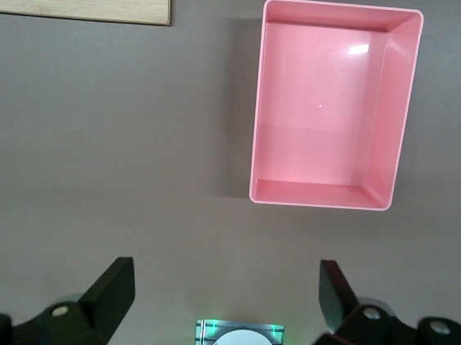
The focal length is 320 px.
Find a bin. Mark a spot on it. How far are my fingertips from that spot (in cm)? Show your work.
Where the fingertips would meet: at (229, 265), depth ≈ 16.4 cm
Bin: at (399, 101), depth ≈ 50.0 cm
Ahead = object depth − fingertip depth = 50.0 − 16.4 = 33.6 cm
Right of the fingertips ≈ 24.8 cm
Down from the fingertips ≈ -13.9 cm
Total distance = √(ahead² + right² + down²) = √(33.6² + 24.8² + (-13.9)²) = 44.0 cm
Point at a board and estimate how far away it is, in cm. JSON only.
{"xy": [77, 3], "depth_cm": 53.3}
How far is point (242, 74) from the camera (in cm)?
56.8
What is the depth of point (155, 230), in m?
0.636
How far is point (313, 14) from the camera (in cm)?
49.8
